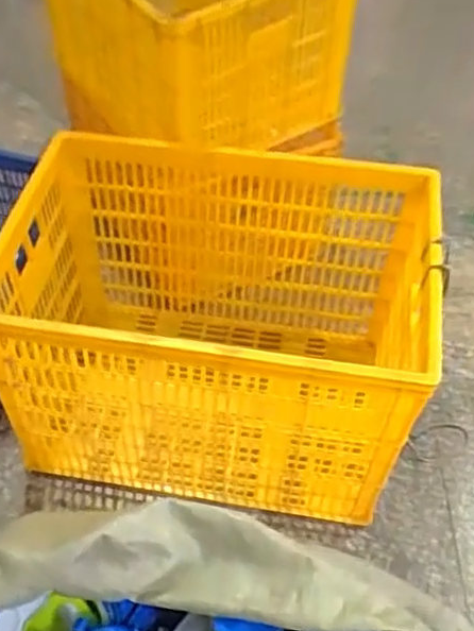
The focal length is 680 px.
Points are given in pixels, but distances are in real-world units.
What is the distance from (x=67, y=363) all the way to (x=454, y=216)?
119.3cm

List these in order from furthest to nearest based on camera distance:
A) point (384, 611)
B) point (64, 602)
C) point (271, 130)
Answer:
point (271, 130) → point (64, 602) → point (384, 611)

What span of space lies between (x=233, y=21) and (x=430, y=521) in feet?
2.969

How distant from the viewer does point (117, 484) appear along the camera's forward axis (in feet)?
4.012

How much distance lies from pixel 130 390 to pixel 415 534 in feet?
1.902

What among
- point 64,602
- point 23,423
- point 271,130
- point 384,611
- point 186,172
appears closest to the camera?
point 384,611

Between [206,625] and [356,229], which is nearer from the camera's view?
[206,625]

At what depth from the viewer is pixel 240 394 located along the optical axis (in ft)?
3.277

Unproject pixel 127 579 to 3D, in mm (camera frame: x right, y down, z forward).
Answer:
(-145, 346, 832)

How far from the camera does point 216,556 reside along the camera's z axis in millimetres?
852

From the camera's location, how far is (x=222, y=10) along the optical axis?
118.9cm

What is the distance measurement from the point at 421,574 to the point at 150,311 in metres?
0.809

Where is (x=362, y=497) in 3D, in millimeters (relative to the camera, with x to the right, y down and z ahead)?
(216, 316, 1140)

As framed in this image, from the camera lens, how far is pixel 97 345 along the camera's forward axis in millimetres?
942

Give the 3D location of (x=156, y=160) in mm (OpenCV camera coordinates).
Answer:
(-150, -269, 1304)

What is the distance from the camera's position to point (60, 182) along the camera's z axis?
4.367 feet

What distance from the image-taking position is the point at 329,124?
149.1 cm

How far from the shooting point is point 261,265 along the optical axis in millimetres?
1432

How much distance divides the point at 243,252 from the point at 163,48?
389 mm

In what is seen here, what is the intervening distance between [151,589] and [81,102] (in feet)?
4.036

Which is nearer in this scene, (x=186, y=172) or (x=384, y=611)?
(x=384, y=611)

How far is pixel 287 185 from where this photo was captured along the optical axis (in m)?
1.281

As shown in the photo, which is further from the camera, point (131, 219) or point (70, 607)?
point (131, 219)
